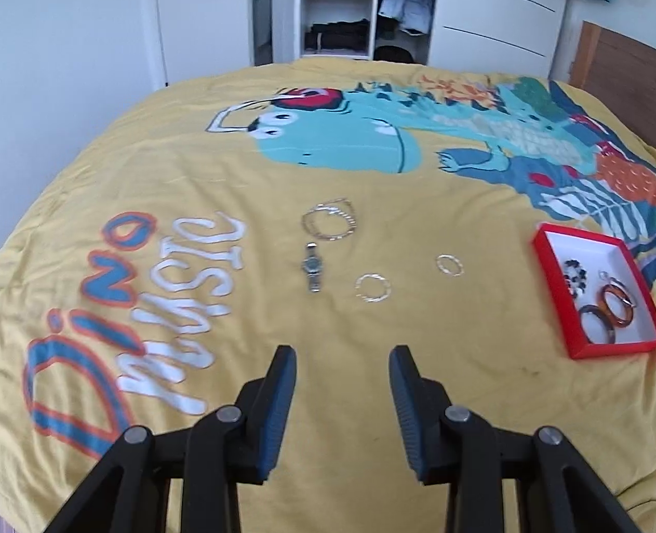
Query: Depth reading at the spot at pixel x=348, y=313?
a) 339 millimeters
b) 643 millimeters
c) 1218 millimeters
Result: a) 339 millimeters
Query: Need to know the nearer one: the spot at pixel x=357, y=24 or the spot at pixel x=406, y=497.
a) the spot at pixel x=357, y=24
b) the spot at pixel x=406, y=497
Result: b) the spot at pixel x=406, y=497
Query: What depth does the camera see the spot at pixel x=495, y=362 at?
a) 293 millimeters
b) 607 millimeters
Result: a) 293 millimeters
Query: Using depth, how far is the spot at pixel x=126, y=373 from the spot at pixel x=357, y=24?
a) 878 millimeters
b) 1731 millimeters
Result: b) 1731 millimeters
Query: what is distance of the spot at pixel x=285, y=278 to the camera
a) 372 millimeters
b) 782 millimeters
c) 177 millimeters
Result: a) 372 millimeters
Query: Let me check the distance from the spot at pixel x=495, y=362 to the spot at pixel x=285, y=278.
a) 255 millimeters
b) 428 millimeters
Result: a) 255 millimeters
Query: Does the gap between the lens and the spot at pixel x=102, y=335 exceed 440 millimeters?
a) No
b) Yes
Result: a) No
